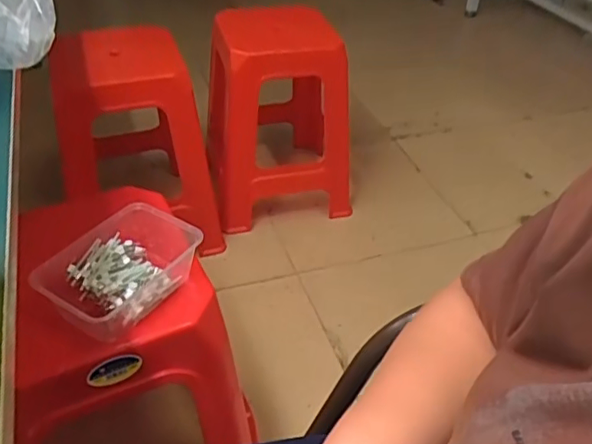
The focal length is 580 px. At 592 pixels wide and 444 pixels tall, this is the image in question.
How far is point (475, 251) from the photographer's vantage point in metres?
1.43

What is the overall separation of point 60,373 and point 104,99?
0.68 m

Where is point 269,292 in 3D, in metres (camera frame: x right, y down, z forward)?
(-0.060, 0.160, 1.316)

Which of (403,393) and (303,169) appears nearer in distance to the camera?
(403,393)

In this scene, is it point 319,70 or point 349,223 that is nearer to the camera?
point 319,70

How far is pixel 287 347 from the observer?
118.8cm

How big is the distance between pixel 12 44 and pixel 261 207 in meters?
0.98

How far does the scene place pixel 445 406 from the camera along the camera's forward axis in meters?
0.33

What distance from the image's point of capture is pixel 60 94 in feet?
3.67

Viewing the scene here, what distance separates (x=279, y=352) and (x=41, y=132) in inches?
25.52

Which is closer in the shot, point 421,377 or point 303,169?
point 421,377

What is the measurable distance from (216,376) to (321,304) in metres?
0.64

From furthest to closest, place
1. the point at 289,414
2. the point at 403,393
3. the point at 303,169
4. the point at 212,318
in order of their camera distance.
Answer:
the point at 303,169 > the point at 289,414 > the point at 212,318 > the point at 403,393

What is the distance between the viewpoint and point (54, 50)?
1069 millimetres

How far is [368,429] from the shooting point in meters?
0.32

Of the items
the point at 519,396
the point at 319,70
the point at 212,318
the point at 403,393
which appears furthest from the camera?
the point at 319,70

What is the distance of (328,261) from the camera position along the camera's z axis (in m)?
1.38

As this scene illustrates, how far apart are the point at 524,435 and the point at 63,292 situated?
516 mm

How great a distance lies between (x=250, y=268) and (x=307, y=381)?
0.33 m

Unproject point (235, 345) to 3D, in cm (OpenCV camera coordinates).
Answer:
(-12.2, 24.9, 115.7)

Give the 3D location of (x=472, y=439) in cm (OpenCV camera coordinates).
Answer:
(7.9, 9.7, 25.6)

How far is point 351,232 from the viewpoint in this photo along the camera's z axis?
145.0cm

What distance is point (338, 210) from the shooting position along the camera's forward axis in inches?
58.96
